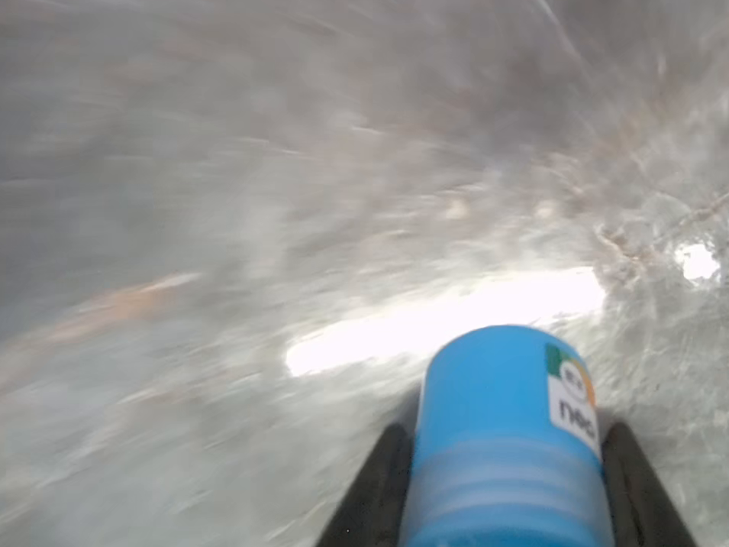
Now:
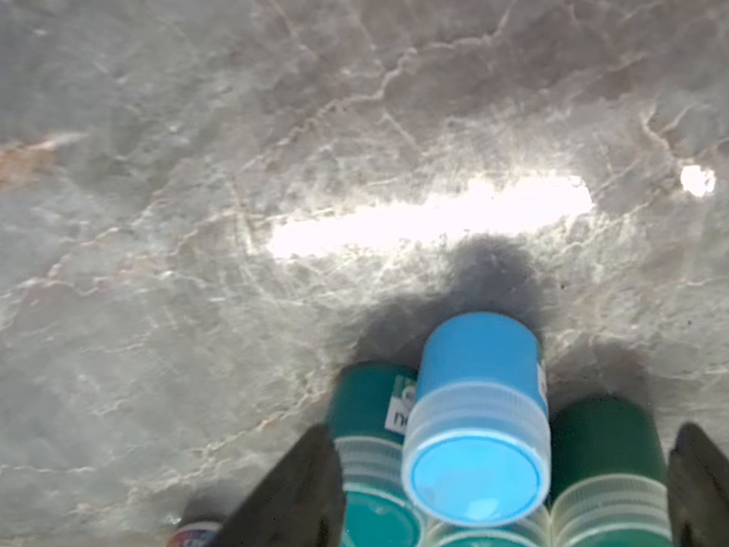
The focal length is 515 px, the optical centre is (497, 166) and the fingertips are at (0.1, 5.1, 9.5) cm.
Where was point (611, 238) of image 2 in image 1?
[586, 321]
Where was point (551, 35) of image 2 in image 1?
[525, 179]
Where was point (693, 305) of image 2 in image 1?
[658, 371]
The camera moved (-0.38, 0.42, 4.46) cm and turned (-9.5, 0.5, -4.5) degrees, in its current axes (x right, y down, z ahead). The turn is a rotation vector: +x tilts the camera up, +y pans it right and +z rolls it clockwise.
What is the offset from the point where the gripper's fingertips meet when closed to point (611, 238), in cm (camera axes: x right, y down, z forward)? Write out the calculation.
In image 1: (586, 321)
Lens distortion: small
With the camera's turn undone = (586, 321) rotated by (9.5, -0.5, 4.5) degrees = (570, 237)
Parallax in x = 570 - 611 = -41 px
Pixels from centre = 570 - 497 = 73 px
Depth = (focal length * move right - pixels from centre * move ahead) / parallax = (515 * (-0.38) - 73 * 4.46) / (-41) = (-195.7 - 325.58) / (-41) = -521.28 / (-41) = 12.7 cm
Right of the camera = (x - centre x) * depth / focal length = (611 - 497) * 12.7 / 515 = 2.8 cm
Down from the camera = (y - centre y) * depth / focal length = (238 - 166) * 12.7 / 515 = 1.8 cm
From the fingertips = (right, down, depth) - fingertips = (2.8, 1.8, 12.7) - (0.1, 5.1, 9.5) = (2.7, -3.3, 3.2) cm
Between the fingers? no
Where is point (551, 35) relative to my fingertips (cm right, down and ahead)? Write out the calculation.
In image 1: (525, 179)
Lens distortion: small, but non-square pixels can throw off triangulation
Depth by eye ≈ 10.5 cm
Right of the camera ≈ 1.1 cm
Down from the camera ≈ -2.5 cm
From the fingertips = (right, down, depth) - fingertips = (1.1, -2.5, 10.5) - (0.1, 5.1, 9.5) = (1.0, -7.6, 1.0) cm
Between the fingers? no
